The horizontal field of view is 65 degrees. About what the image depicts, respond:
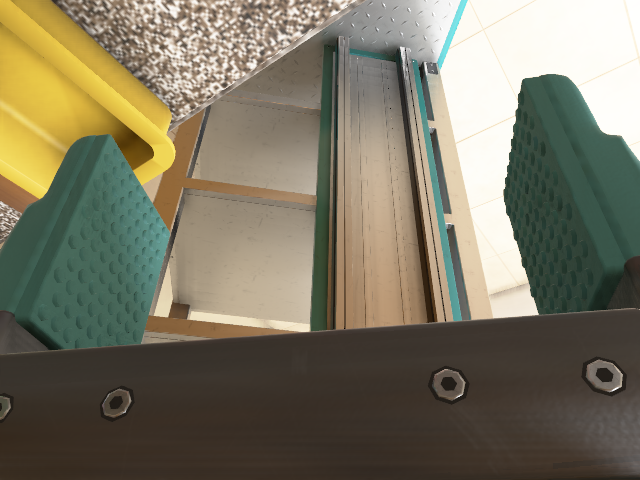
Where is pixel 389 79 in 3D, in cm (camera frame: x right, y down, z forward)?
(15.2, -35.1, 110.8)

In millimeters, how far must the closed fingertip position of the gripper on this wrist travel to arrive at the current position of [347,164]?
737

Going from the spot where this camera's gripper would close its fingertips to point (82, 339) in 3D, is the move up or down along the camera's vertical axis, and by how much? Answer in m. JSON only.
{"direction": "down", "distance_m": 0.039}

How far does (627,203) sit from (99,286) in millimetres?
104

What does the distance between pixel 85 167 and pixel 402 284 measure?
2.200 ft

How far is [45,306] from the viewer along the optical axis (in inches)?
3.65

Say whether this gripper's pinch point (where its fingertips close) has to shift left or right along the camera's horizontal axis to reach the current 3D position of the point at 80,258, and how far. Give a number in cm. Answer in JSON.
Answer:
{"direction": "left", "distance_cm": 5.0}

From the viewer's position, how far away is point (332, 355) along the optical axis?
0.067 meters

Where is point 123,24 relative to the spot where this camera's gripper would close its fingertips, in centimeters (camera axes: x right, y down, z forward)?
(-12.1, -11.4, 18.2)

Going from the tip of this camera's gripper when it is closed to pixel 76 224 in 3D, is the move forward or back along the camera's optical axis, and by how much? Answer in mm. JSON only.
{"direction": "back", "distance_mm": 25}

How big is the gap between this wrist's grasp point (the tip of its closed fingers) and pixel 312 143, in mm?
954

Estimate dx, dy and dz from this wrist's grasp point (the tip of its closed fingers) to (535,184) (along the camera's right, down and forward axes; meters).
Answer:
(0.045, 0.007, -0.025)

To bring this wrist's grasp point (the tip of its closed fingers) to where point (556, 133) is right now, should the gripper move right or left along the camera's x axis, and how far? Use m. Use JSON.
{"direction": "right", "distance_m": 0.045}

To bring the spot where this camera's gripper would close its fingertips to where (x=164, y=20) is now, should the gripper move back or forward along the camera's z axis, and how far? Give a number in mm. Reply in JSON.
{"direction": "forward", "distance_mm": 180}

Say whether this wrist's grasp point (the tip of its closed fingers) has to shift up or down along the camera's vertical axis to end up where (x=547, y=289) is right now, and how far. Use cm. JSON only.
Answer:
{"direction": "down", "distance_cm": 2.9}

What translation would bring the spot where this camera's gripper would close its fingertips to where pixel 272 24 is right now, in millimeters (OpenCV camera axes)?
(-29, -113, 180)

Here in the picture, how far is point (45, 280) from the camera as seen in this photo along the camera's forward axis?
0.310ft

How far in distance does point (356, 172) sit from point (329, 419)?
85.3 cm

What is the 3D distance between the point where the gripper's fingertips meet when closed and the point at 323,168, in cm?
76.5

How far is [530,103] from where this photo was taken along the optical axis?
0.105 m
